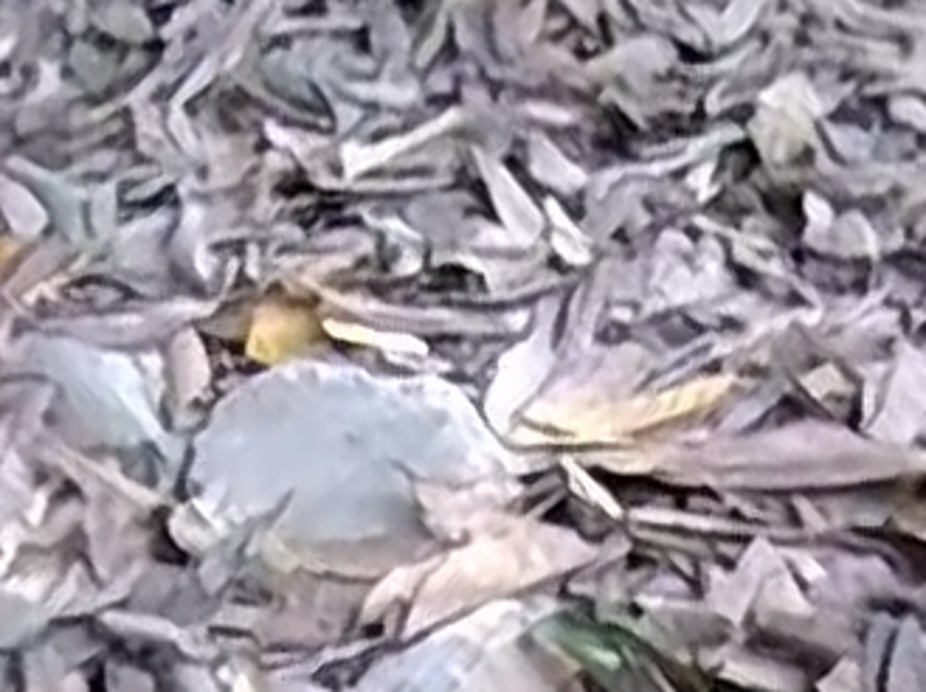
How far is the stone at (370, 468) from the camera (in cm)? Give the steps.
Edges: (198, 432), (513, 478)
Actual size ≈ 16.7 cm
Apparent size = sqrt((513 - 198)^2 + (478 - 432)^2) = 318 px
Focal length ≈ 1740 px
Distance from the camera = focal length * actual size / apparent size = 1740 * 16.7 / 318 = 91.4 cm
